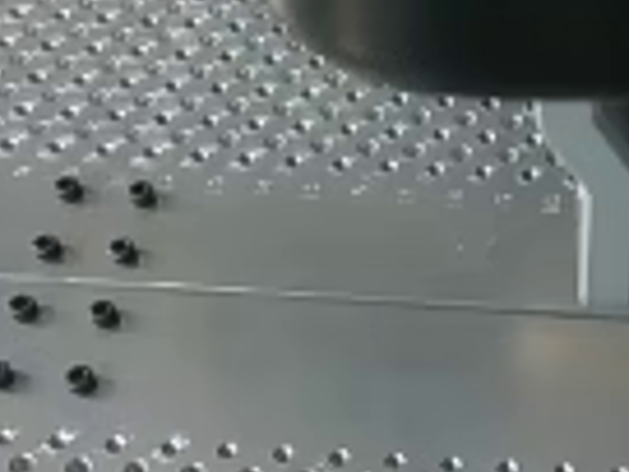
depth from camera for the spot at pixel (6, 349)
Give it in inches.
22
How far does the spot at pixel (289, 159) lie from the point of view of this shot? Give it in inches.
24
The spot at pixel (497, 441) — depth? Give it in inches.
20
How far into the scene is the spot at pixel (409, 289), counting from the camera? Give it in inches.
22
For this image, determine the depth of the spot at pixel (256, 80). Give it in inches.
25
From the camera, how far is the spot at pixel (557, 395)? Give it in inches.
20
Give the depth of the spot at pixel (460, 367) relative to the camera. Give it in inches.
21
